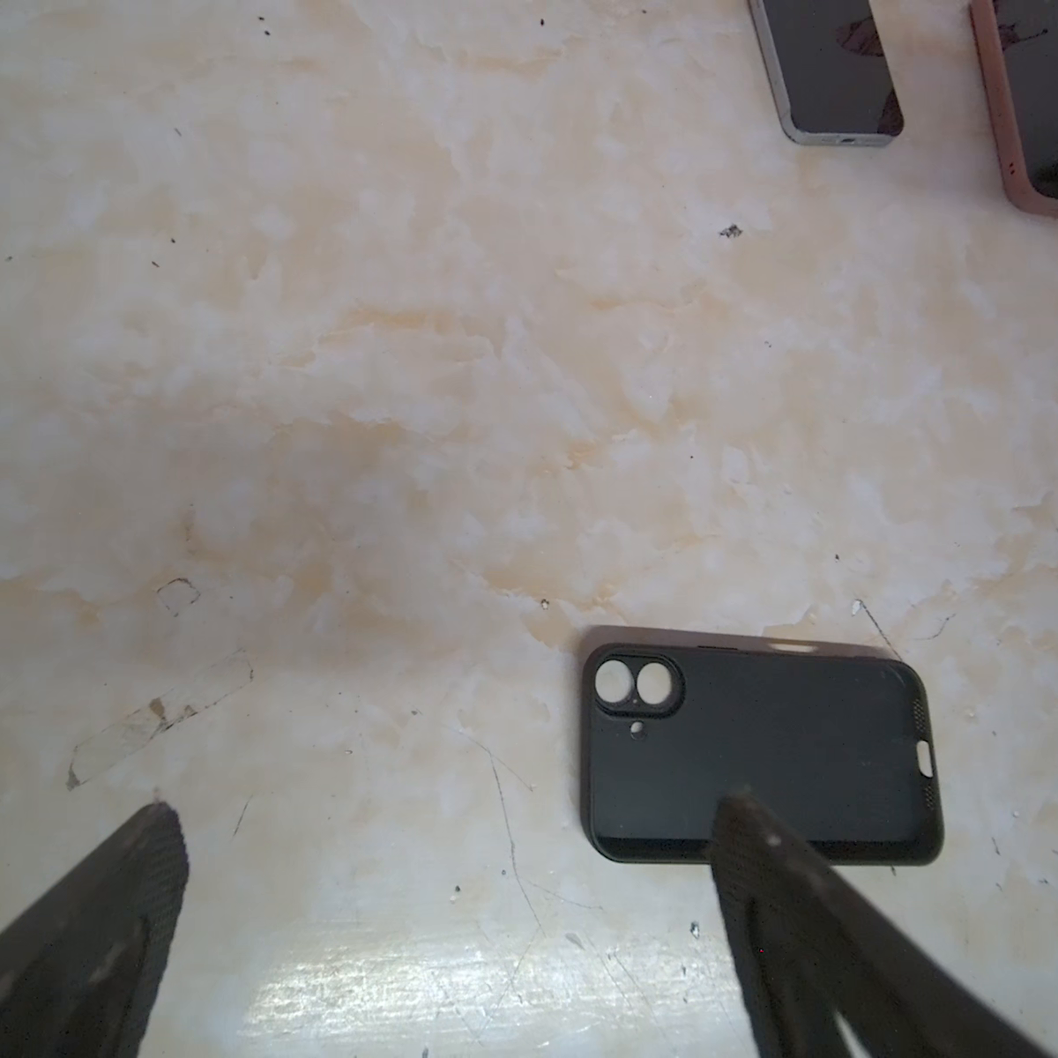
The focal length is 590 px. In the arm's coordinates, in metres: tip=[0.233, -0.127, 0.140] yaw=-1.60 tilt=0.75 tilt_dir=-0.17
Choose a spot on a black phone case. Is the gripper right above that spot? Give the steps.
Black phone case: at (778, 721)
Where the gripper would land: (390, 753)
Error right in the picture ≈ 0.159 m
Error up in the picture ≈ 0.009 m
Picture right, in the arm's axes = (cos(yaw), sin(yaw)) = (cos(-1.60), sin(-1.60)) = (-0.029, -1.000)
Picture up, in the arm's axes = (-sin(yaw), cos(yaw)) = (1.000, -0.029)
Move = error right × picture right + error up × picture up = 0.159 × (-0.029, -1.000) + 0.009 × (1.000, -0.029) = (0.004, -0.159) m
Goal = tip + move = (0.233, -0.127) + (0.004, -0.159) = (0.237, -0.286) m
Length of the move = √(0.004² + (-0.159)²) = 0.159 m
Lined up (within 0.02 m)? 0.159 ≥ 0.02, so no
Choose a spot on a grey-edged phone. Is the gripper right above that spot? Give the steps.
Grey-edged phone: at (824, 56)
Where the gripper would land: (390, 753)
Error right in the picture ≈ 0.233 m
Error up in the picture ≈ 0.335 m
Picture right, in the arm's axes = (cos(yaw), sin(yaw)) = (cos(-1.60), sin(-1.60)) = (-0.029, -1.000)
Picture up, in the arm's axes = (-sin(yaw), cos(yaw)) = (1.000, -0.029)
Move = error right × picture right + error up × picture up = 0.233 × (-0.029, -1.000) + 0.335 × (1.000, -0.029) = (0.328, -0.243) m
Goal = tip + move = (0.233, -0.127) + (0.328, -0.243) = (0.561, -0.370) m
Length of the move = √(0.328² + (-0.243)²) = 0.408 m
Lined up (within 0.02 m)? 0.408 ≥ 0.02, so no
